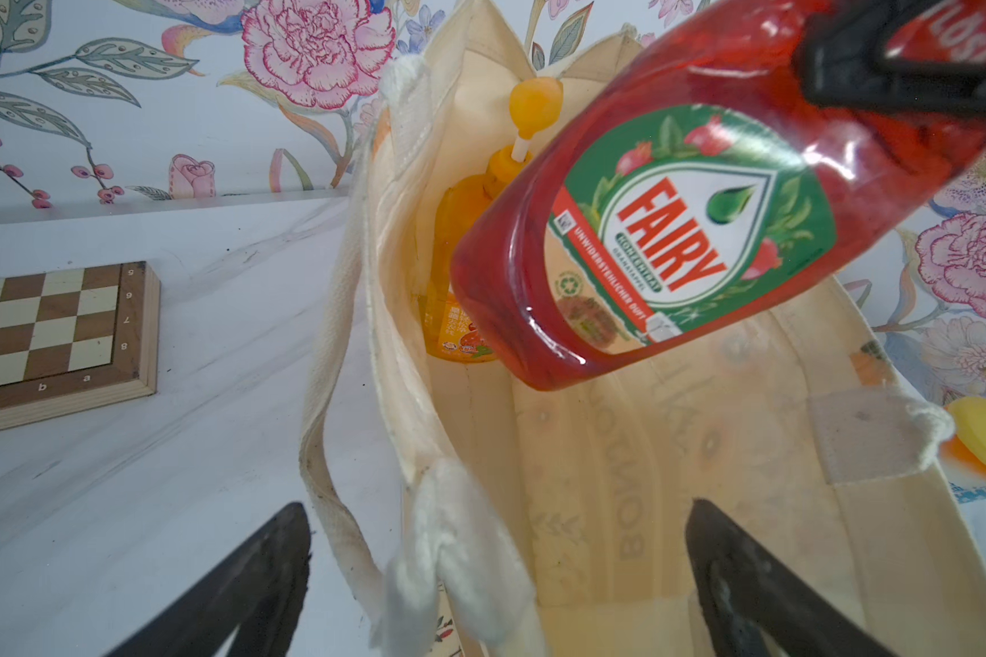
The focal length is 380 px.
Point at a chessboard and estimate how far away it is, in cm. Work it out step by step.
Position in the image: (57, 331)
Edge pixels: (48, 272), (66, 413)
Size in pixels = √((66 − 48)² + (413 − 272)²) = 142 px
True size ≈ 12.4 cm
Depth = focal length × true size ÷ size in pixels = 380 × 12.4 ÷ 142 = 33.2 cm
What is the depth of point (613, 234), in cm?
12.6
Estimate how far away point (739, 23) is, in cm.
9.7
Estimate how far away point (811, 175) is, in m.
0.10
